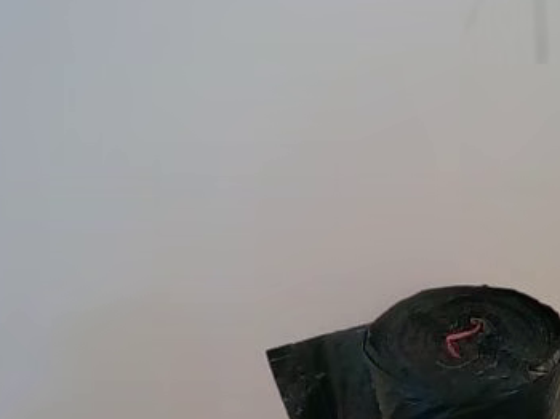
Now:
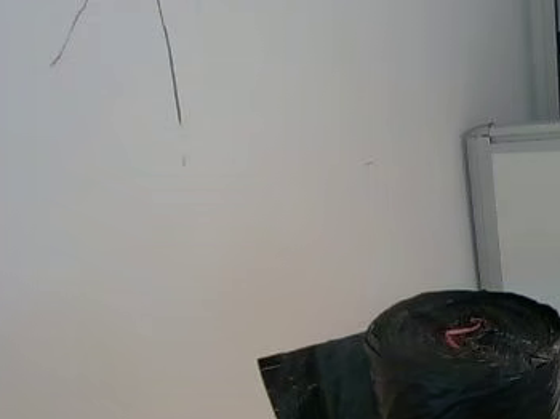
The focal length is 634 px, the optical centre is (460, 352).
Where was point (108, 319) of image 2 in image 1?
[482, 226]
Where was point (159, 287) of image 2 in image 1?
[516, 203]
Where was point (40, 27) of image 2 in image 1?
[457, 0]
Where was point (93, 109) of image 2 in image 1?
[484, 60]
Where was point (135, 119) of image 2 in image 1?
[509, 66]
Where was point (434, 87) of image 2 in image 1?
out of view
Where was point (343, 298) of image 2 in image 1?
out of view
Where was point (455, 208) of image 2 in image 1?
out of view
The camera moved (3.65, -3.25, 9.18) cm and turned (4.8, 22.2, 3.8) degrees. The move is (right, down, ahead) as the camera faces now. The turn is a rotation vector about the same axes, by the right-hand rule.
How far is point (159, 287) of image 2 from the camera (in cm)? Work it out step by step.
Match in image 1: (516, 203)
Lens distortion: small
Without the rotation = (516, 203) rotated by (-4.8, -22.2, -3.8) degrees = (257, 258)
Shift in x = 257 − 159 = 98 px
Pixels from centre = 257 − 460 = -203 px
Depth = (focal length × move right − pixels from centre × move ahead) ÷ shift = (634 × 3.65 − (-203) × 9.18) ÷ 98 = (2314.1 − (-1863.54)) ÷ 98 = 4177.64 ÷ 98 = 42.6 cm
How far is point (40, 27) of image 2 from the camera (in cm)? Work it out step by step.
Match in image 1: (457, 0)
Lens distortion: too large to triangulate
Depth ≈ 33.5 cm
